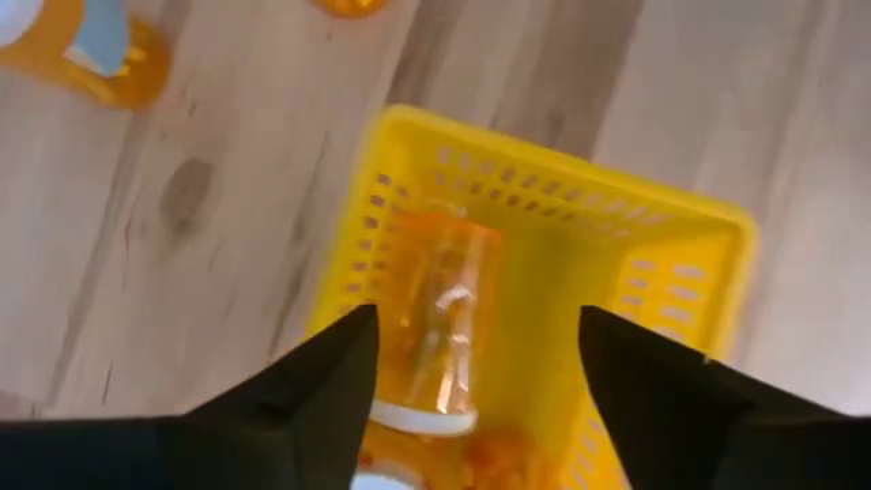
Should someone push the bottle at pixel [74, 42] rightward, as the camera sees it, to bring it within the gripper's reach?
Yes.
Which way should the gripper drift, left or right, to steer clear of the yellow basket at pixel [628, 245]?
Left.
